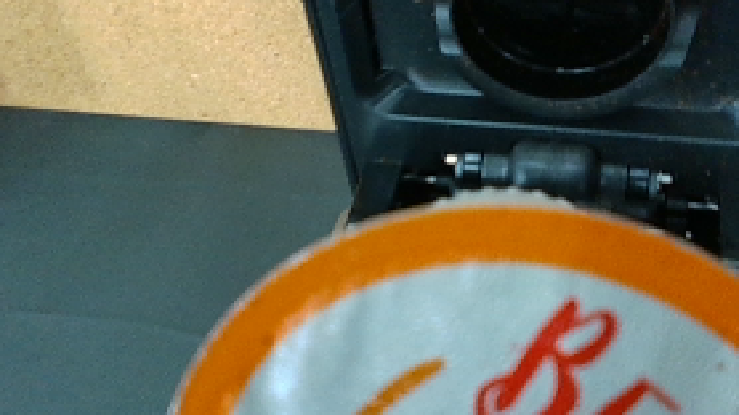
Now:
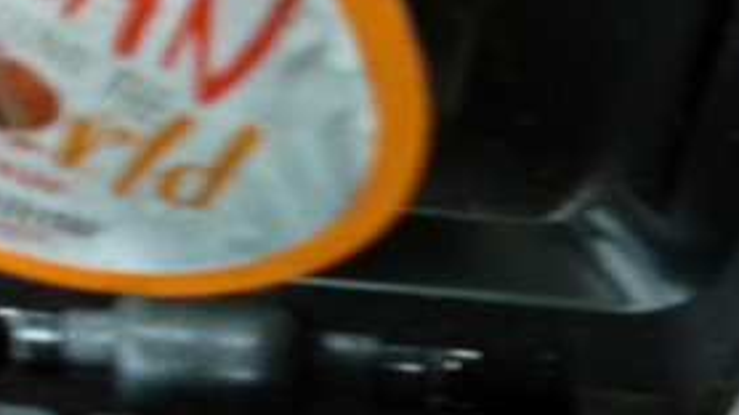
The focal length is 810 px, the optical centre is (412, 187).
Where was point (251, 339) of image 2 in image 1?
[577, 161]
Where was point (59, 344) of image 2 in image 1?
[482, 171]
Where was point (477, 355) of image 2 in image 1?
[672, 178]
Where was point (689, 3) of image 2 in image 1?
out of view
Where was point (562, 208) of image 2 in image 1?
[719, 103]
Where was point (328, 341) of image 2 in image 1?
[607, 166]
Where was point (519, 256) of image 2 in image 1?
[699, 123]
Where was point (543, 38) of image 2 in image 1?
[718, 29]
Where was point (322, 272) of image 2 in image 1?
[614, 129]
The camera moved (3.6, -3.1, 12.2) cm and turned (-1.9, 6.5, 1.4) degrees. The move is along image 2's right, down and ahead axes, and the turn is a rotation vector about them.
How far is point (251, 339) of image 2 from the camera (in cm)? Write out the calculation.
Match in image 1: (577, 161)
Lens distortion: small
Without the rotation = (577, 161) rotated by (1.9, -6.5, -1.4) degrees = (482, 132)
Disparity in x = 482 − 251 = 231 px
Pixels from centre = 482 − 412 = 70 px
Depth = (focal length × move right − pixels from centre × move ahead) / disparity = (810 × 3.6 − 70 × 12.2) / 231 = (2916 − 854) / 231 = 2062 / 231 = 8.9 cm
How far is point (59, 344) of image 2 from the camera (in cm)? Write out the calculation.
Match in image 1: (482, 171)
Lens distortion: small
Without the rotation = (482, 171) rotated by (1.9, -6.5, -1.4) degrees = (389, 144)
Disparity in x = 389 − 59 = 330 px
Pixels from centre = 389 − 412 = -23 px
Depth = (focal length × move right − pixels from centre × move ahead) / disparity = (810 × 3.6 − (-23) × 12.2) / 330 = (2916 − (-280.6)) / 330 = 3196.6 / 330 = 9.7 cm
